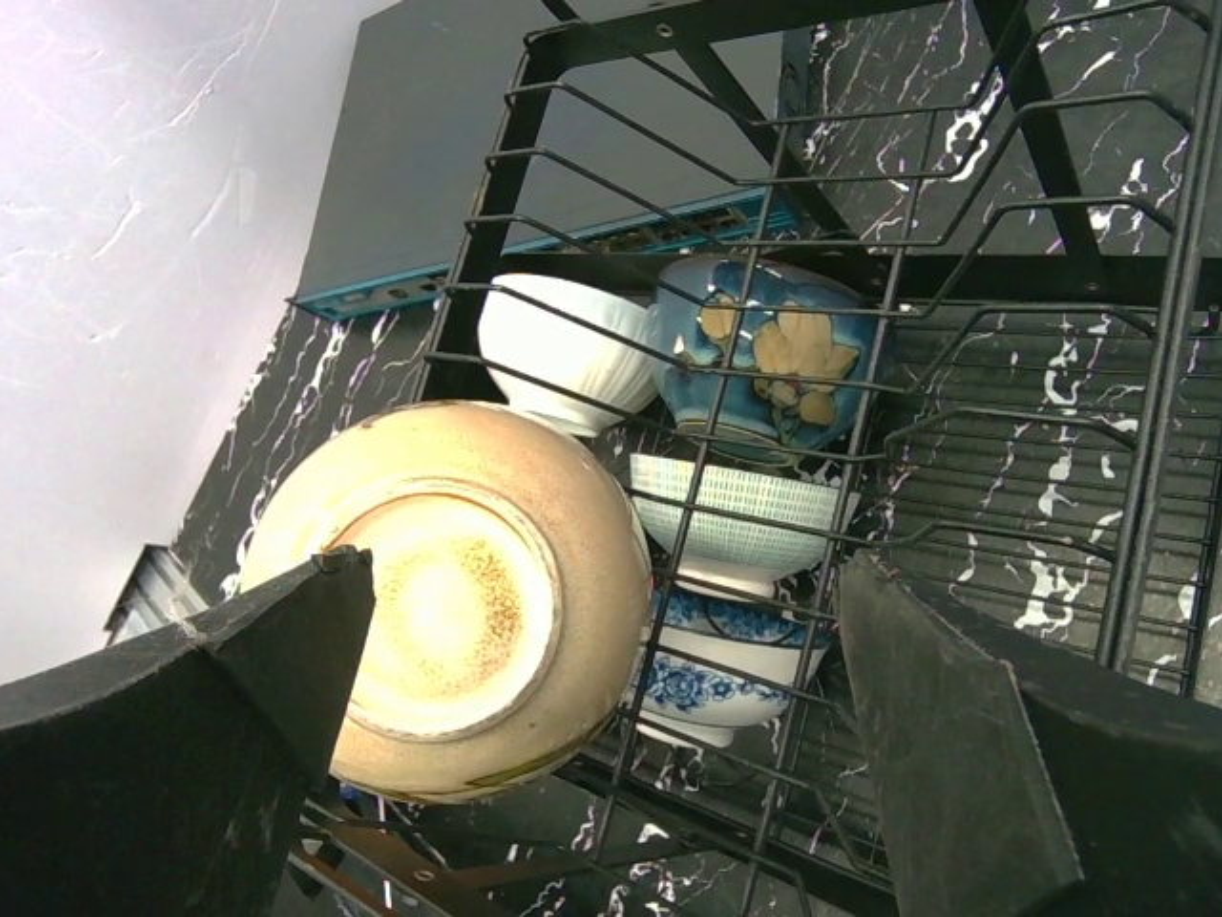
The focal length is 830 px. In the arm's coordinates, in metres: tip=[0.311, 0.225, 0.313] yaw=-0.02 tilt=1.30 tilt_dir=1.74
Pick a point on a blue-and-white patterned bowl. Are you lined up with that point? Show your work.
Blue-and-white patterned bowl: pixel (705, 702)
Where the gripper would land if lowered straight down: (973, 697)
Error right in the image ≈ -0.086 m
Error up in the image ≈ -0.004 m
Image right, in the arm's axes = (cos(yaw), sin(yaw)) = (cos(-0.02), sin(-0.02)) = (1.000, -0.020)
Image up, in the arm's axes = (-sin(yaw), cos(yaw)) = (0.020, 1.000)
Move = error right × image right + error up × image up = -0.086 × (1.000, -0.020) + (-0.004) × (0.020, 1.000) = (-0.086, -0.002) m
New position = tip + move = (0.311, 0.225) + (-0.086, -0.002) = (0.225, 0.223) m
Distance to move = √((-0.086)² + (-0.002)²) = 0.086 m
Lined up (within 0.02 m)? 0.086 ≥ 0.02, so no
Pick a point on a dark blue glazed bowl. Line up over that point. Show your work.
Dark blue glazed bowl: pixel (779, 411)
Where the gripper would land if lowered straight down: (973, 697)
Error right in the image ≈ -0.044 m
Error up in the image ≈ 0.118 m
Image right, in the arm's axes = (cos(yaw), sin(yaw)) = (cos(-0.02), sin(-0.02)) = (1.000, -0.020)
Image up, in the arm's axes = (-sin(yaw), cos(yaw)) = (0.020, 1.000)
Move = error right × image right + error up × image up = -0.044 × (1.000, -0.020) + 0.118 × (0.020, 1.000) = (-0.042, 0.119) m
New position = tip + move = (0.311, 0.225) + (-0.042, 0.119) = (0.269, 0.344) m
Distance to move = √((-0.042)² + 0.119²) = 0.126 m
Lined up before the move (within 0.02 m)? 0.126 ≥ 0.02, so no
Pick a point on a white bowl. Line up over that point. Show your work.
White bowl: pixel (531, 339)
Where the gripper would land if lowered straight down: (973, 697)
Error right in the image ≈ -0.170 m
Error up in the image ≈ 0.184 m
Image right, in the arm's axes = (cos(yaw), sin(yaw)) = (cos(-0.02), sin(-0.02)) = (1.000, -0.020)
Image up, in the arm's axes = (-sin(yaw), cos(yaw)) = (0.020, 1.000)
Move = error right × image right + error up × image up = -0.170 × (1.000, -0.020) + 0.184 × (0.020, 1.000) = (-0.166, 0.187) m
New position = tip + move = (0.311, 0.225) + (-0.166, 0.187) = (0.145, 0.412) m
Distance to move = √((-0.166)² + 0.187²) = 0.250 m
Lined up before the move (within 0.02 m)? 0.250 ≥ 0.02, so no
